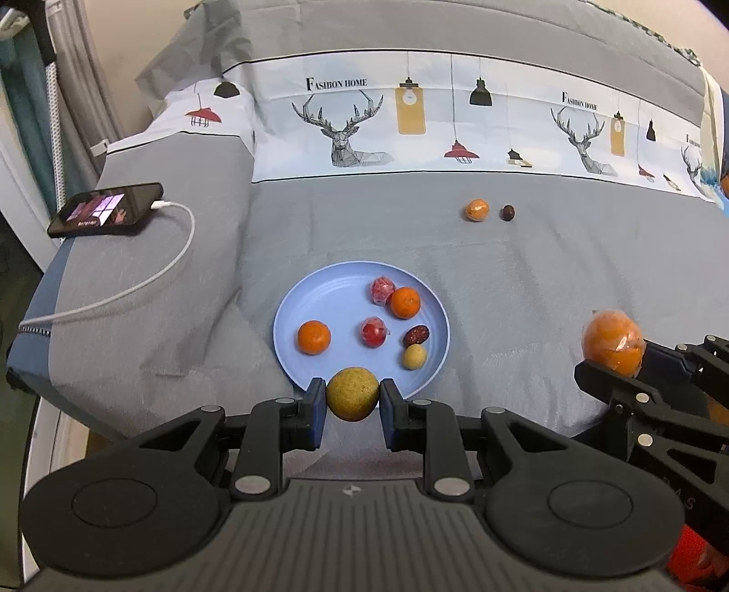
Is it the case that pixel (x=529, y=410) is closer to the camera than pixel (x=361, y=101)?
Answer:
yes
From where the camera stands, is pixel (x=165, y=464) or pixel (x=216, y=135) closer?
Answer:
pixel (x=165, y=464)
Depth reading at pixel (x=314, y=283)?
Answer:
about 42.4 centimetres
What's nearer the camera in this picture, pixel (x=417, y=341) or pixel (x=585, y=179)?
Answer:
pixel (x=417, y=341)
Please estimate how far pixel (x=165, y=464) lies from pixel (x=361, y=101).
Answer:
about 73.1 centimetres
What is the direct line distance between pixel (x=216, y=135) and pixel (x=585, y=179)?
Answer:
about 76.9 centimetres
